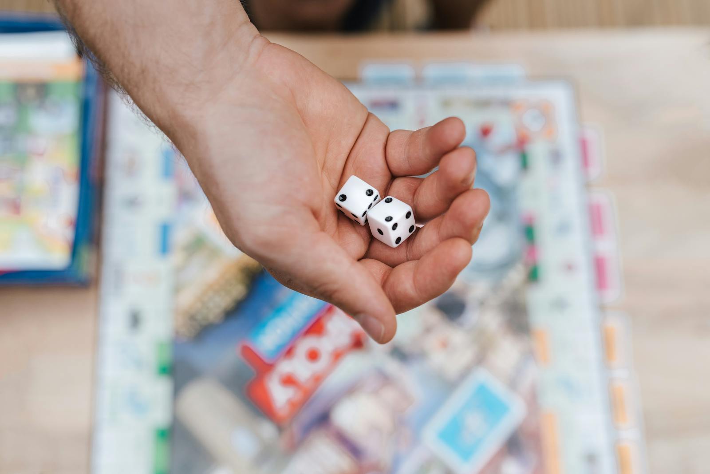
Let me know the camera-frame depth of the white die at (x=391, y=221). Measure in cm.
27.7 centimeters

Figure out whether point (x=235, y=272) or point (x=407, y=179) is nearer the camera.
Point (x=407, y=179)

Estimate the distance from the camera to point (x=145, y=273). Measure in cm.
36.8 centimeters

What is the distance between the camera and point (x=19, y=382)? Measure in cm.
35.2 centimeters

